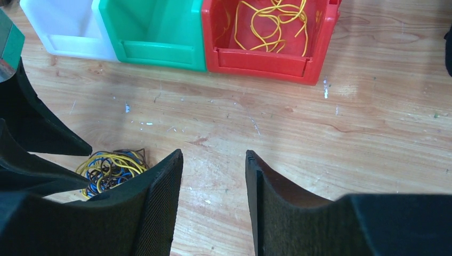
Fingertips to the white bin at column 66, row 22: how far in inches? Roughly is fine.
~13 inches.
Robot, how far forward along the tool axis is the red bin at column 283, row 66 from your fingertips in inches? Roughly is fine.
~5 inches.
In which lateral direction, left or right, does the red bin at column 283, row 66 sit relative to the gripper?
Right.
Range to the green bin at column 154, row 26 in inches? Roughly is fine.
~13 inches.
If you want to line up with the green bin at column 154, row 26, is it a left or a right move?
Left.
